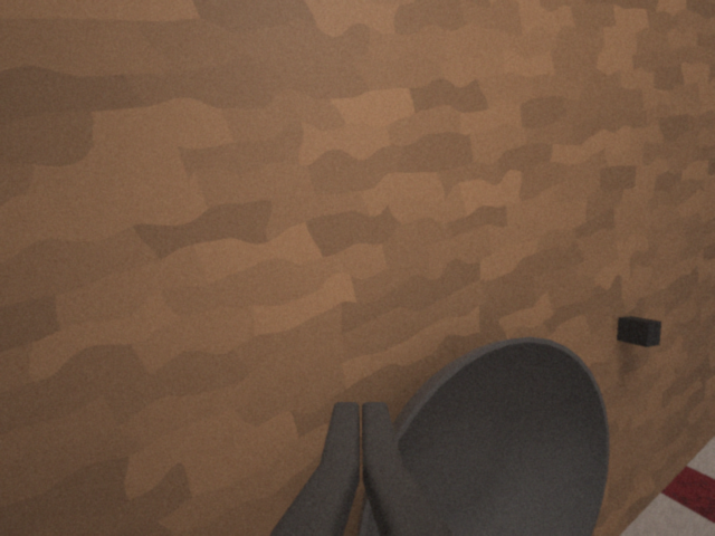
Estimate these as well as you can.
**Question:** How far from the camera would you say the spot at (494, 175) is? Use centimetres.
**Answer:** 19.6

**Question:** How far from the camera would you say the bowl at (507, 442) is? Use centimetres.
**Answer:** 21.0

**Question:** How far from the camera would you say the spot at (186, 49) is? Use centimetres.
**Answer:** 12.5

**Question:** How far from the camera would you say the cube at (639, 331) is? Use centimetres.
**Answer:** 24.7

**Question:** How far from the camera would you say the spot at (236, 91) is? Use centimetres.
**Answer:** 13.4

**Question:** How far from the camera would you say the spot at (415, 434) is? Use centimetres.
**Answer:** 17.8

**Question:** Depth estimate for the spot at (334, 206), please. Use centimetres.
**Answer:** 15.5

**Question:** Depth estimate for the spot at (536, 313), please. Use centimetres.
**Answer:** 22.0

